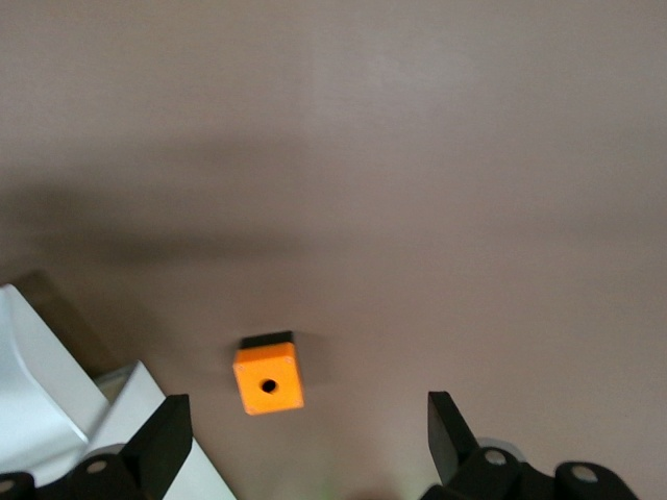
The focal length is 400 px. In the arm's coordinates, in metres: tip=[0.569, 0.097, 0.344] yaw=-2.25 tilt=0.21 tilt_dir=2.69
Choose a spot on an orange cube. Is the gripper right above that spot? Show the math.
Orange cube: at (269, 379)
Spot straight below the gripper: (310, 209)
Error right in the image: about -0.057 m
Error up in the image: about -0.207 m
Image right, in the arm's axes = (cos(yaw), sin(yaw)) = (cos(-2.25), sin(-2.25)) = (-0.628, -0.778)
Image up, in the arm's axes = (-sin(yaw), cos(yaw)) = (0.778, -0.628)
Move = error right * image right + error up * image up = -0.057 * (-0.628, -0.778) + (-0.207) * (0.778, -0.628) = (-0.125, 0.174) m
Goal = tip + move = (0.569, 0.097) + (-0.125, 0.174) = (0.444, 0.271) m
Length of the move = sqrt((-0.125)^2 + 0.174^2) = 0.214 m
Lined up (within 0.02 m)? 0.214 >= 0.02, so no
